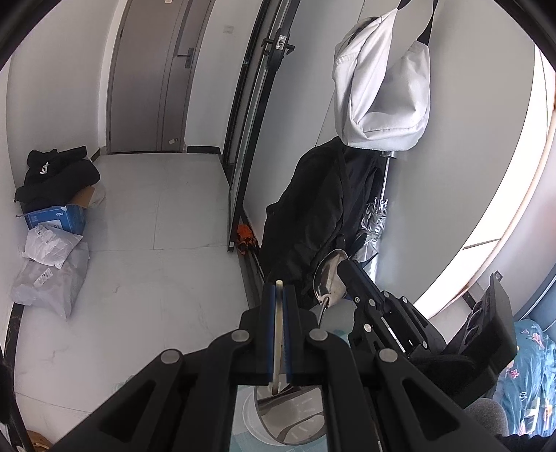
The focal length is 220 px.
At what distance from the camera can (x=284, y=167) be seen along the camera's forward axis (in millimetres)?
881

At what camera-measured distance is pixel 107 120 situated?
4.976ft

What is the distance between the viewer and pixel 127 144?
1793mm

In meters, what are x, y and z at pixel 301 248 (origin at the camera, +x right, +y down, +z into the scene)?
(0.047, 0.044, 0.451)

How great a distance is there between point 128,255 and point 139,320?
14.68 inches

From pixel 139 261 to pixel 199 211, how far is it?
1.736ft

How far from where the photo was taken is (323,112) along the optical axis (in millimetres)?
637

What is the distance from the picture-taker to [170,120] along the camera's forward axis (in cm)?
184.1

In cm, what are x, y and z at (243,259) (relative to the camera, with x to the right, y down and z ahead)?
(-17.0, 16.3, 107.7)

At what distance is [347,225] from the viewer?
0.43 metres

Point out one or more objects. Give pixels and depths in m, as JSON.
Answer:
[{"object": "steel cup", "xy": [295, 418], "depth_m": 0.189}]

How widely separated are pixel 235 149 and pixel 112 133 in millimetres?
1312

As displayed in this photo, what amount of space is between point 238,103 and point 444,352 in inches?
81.26

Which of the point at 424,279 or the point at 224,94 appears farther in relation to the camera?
the point at 224,94

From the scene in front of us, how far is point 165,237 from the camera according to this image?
108.2cm

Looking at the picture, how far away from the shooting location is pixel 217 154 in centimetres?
219.5

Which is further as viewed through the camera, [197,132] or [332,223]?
[197,132]

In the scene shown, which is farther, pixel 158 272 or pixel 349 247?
pixel 158 272
